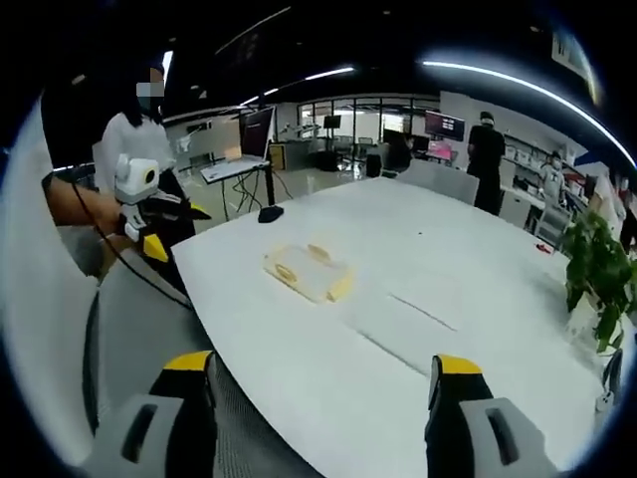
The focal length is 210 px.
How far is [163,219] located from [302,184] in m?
3.768

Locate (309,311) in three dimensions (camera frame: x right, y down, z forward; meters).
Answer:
(-0.018, 0.095, 0.345)

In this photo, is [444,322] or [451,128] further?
[451,128]

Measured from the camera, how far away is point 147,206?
276mm

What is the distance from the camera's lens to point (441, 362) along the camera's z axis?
79 mm

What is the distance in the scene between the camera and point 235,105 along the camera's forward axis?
480.5cm

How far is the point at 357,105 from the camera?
482.8cm

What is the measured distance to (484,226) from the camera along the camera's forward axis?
2.167 feet

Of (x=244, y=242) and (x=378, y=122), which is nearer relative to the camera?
(x=244, y=242)

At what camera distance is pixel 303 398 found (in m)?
0.218

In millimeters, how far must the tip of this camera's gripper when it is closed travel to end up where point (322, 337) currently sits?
187

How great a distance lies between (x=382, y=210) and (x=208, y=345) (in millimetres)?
676

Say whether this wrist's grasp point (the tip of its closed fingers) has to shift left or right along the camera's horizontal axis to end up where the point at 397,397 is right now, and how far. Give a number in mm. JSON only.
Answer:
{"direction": "right", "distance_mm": 89}

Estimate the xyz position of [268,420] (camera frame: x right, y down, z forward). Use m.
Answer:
(-0.062, 0.201, 0.189)

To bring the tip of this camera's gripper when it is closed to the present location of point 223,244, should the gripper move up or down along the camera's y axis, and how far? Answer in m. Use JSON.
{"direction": "up", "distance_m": 0.083}

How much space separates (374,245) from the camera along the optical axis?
523mm

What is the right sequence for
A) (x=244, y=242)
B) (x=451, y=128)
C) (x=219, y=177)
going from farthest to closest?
(x=451, y=128) > (x=219, y=177) > (x=244, y=242)

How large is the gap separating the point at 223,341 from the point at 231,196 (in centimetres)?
347.0

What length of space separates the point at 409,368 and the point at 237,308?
300 mm

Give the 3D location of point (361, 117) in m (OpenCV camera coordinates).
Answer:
(1.192, -3.906, 4.927)

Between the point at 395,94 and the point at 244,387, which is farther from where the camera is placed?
the point at 395,94

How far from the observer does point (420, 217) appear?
26.99 inches

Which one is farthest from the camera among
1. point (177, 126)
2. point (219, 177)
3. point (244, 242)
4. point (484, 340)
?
point (177, 126)

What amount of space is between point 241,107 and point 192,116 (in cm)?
153.3

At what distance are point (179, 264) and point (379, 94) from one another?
6452mm

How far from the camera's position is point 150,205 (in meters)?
0.278

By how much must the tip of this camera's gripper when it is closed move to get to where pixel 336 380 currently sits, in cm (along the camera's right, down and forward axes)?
(1.1, 11.1, 11.2)
